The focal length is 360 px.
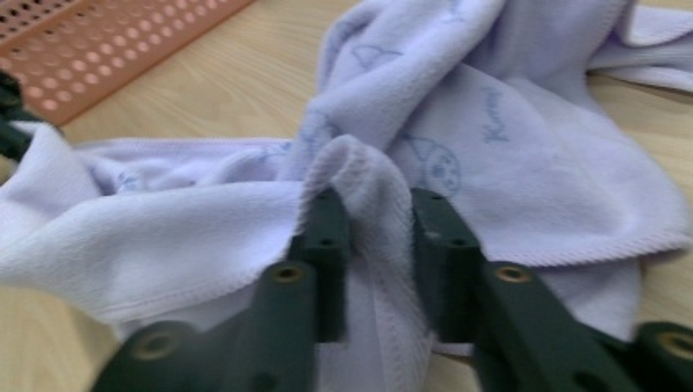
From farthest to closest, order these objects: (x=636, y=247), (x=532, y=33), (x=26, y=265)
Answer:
(x=532, y=33) → (x=26, y=265) → (x=636, y=247)

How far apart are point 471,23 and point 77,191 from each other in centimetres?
23.1

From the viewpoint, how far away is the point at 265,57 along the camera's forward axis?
0.329 metres

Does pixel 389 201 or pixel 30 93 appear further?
pixel 30 93

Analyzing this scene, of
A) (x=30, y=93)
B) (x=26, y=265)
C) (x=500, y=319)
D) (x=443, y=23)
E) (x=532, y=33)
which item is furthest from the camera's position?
(x=30, y=93)

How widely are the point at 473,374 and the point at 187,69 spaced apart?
0.369m

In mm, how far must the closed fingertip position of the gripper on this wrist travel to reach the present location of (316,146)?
36

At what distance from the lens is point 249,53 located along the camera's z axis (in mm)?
345

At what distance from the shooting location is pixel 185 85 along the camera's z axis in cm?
33.8

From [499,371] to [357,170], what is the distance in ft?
0.191

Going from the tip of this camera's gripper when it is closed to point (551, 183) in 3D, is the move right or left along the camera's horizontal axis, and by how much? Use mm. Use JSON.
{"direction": "right", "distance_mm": 60}

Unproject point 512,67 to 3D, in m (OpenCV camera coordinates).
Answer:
(0.087, -0.067, 0.185)

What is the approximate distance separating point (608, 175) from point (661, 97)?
88 millimetres

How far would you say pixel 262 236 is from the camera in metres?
0.127

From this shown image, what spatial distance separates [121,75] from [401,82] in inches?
14.28

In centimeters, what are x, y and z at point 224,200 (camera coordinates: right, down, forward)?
(-4.4, 0.2, 12.8)

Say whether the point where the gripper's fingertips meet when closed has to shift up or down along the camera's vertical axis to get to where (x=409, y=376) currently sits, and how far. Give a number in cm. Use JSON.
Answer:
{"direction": "down", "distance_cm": 4.1}

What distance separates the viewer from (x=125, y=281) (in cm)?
12.6

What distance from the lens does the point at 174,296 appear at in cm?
12.4

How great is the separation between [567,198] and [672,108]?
0.387ft

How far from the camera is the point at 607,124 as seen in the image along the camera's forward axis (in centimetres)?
17.3

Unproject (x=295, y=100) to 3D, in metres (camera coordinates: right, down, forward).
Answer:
(-0.039, -0.073, 0.271)

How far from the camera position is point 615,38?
0.186 m

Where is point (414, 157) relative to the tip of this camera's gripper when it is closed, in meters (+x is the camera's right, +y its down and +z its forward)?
(0.018, -0.022, 0.028)

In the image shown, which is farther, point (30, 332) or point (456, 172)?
point (30, 332)

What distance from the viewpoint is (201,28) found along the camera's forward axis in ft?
1.321
